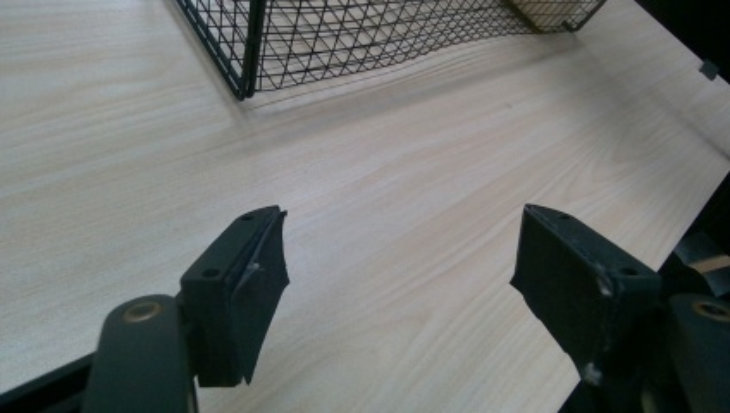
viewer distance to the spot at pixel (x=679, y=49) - 47.1 centimetres.
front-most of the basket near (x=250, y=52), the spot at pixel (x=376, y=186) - The basket near (x=250, y=52).
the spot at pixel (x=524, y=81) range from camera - 30.4 centimetres.
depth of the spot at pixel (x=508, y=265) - 20.6 centimetres.
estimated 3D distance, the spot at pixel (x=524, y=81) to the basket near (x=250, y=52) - 22.8 centimetres.
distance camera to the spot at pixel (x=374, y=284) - 17.4 centimetres.
